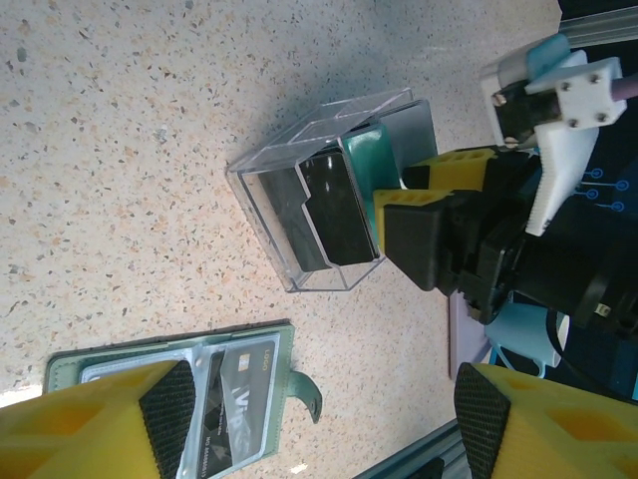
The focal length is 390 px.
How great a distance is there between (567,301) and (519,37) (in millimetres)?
513

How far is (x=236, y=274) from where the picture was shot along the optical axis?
255 millimetres

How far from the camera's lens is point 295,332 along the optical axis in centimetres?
30.5

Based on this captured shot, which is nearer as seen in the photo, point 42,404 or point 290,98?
point 42,404

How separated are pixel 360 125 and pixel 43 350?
207mm

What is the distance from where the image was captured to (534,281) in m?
0.191

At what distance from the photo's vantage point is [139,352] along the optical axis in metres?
0.210

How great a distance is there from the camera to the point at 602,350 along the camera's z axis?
2.097ft

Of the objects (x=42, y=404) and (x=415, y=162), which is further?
(x=415, y=162)

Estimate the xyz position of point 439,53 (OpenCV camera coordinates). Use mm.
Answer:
(123, -190, 395)

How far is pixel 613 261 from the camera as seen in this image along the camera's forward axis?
0.169 metres

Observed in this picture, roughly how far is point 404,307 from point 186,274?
0.881 ft

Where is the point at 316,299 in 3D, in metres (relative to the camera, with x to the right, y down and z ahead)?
(-0.002, 0.050, 0.317)

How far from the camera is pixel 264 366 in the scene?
27.4cm

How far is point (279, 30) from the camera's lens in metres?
0.248

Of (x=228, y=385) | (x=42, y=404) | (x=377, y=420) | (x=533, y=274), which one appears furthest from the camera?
(x=377, y=420)

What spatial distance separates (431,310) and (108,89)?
412 millimetres
